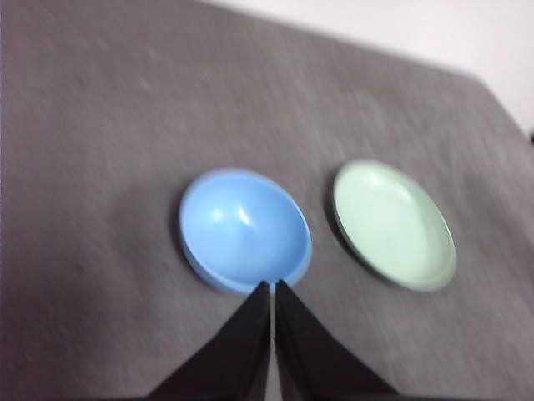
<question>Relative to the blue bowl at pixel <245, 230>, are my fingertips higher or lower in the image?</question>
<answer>In the image, the fingertips appear lower than the blue bowl at pixel <245, 230>.</answer>
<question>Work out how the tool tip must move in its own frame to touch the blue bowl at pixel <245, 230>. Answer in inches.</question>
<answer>You'd move 1.2 in left, 4.2 in down and 10.9 in forward.</answer>
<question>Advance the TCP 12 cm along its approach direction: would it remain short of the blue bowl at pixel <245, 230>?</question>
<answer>Yes.</answer>
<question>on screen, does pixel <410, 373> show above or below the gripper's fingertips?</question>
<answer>Pixel <410, 373> appears below the gripper's fingertips in the photo.</answer>
